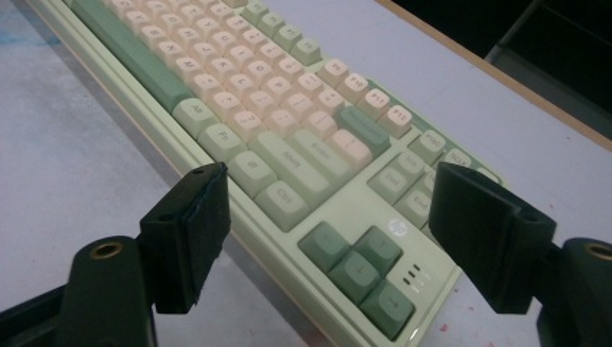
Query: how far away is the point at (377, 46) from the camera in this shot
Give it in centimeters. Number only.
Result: 34.9
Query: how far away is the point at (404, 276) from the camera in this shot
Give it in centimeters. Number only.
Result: 14.9
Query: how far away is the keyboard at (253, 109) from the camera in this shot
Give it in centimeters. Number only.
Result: 18.8
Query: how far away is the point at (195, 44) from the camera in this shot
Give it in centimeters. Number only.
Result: 21.1
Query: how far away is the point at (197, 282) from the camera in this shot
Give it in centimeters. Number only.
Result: 7.4
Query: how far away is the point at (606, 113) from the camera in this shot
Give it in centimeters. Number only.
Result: 126.8
